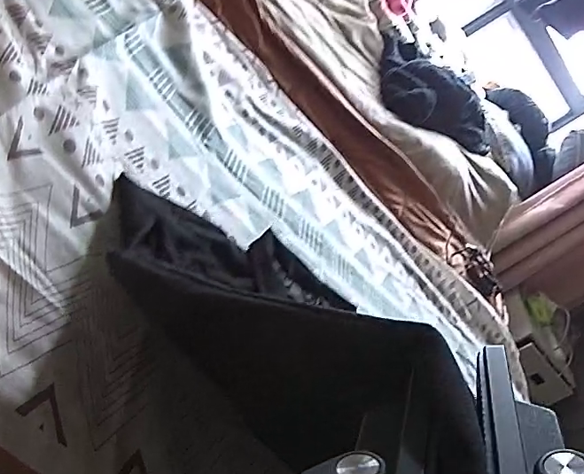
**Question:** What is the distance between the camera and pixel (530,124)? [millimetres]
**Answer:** 2182 millimetres

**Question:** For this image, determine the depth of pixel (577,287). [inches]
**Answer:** 81 inches

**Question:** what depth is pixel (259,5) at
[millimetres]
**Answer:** 1043 millimetres

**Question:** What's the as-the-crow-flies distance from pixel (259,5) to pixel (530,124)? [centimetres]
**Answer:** 159 centimetres

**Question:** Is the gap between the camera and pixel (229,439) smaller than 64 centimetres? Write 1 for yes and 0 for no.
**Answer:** 1

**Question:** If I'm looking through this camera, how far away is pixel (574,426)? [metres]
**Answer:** 1.86 metres

